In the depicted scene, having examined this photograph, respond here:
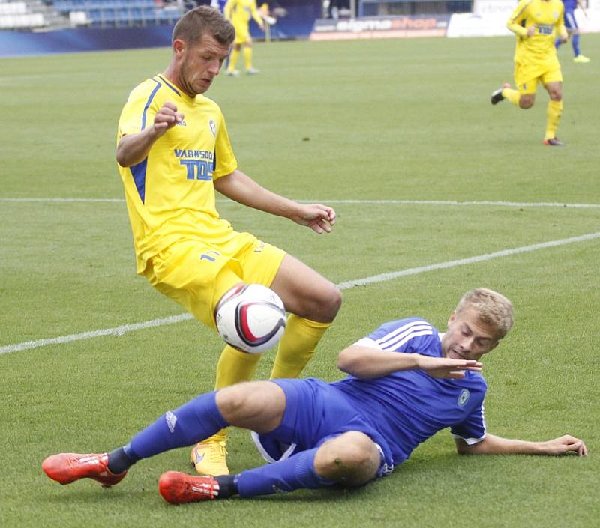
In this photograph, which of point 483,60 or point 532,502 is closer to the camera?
point 532,502

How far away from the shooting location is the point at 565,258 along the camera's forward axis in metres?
16.7

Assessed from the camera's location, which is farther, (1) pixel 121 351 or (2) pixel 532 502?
(1) pixel 121 351

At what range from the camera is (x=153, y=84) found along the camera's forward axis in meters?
9.68

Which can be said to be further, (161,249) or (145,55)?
(145,55)

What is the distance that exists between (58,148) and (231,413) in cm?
2362

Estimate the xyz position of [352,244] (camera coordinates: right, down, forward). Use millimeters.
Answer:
(433, -162, 18155)

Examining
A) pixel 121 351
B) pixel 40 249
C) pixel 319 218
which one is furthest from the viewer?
pixel 40 249

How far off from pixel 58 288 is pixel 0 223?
5051 mm

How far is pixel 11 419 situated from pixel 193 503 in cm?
231

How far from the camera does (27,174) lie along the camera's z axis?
26.7 meters

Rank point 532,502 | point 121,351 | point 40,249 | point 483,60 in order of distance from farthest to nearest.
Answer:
point 483,60 → point 40,249 → point 121,351 → point 532,502

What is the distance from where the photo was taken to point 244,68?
62134 millimetres

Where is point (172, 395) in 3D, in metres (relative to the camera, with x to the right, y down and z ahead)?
(-0.64, 0.66, 10.88)

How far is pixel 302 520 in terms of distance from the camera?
771 centimetres

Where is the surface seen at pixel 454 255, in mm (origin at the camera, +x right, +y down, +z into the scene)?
(1214, -71, 17127)

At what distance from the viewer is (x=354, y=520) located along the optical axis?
7685 millimetres

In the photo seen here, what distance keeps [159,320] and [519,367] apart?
10.4 feet

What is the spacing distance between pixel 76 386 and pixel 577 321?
347 cm

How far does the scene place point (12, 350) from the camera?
41.5 ft

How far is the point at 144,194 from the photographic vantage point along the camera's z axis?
947 cm

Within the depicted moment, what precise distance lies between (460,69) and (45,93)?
36.8 feet

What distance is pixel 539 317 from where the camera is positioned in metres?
13.5
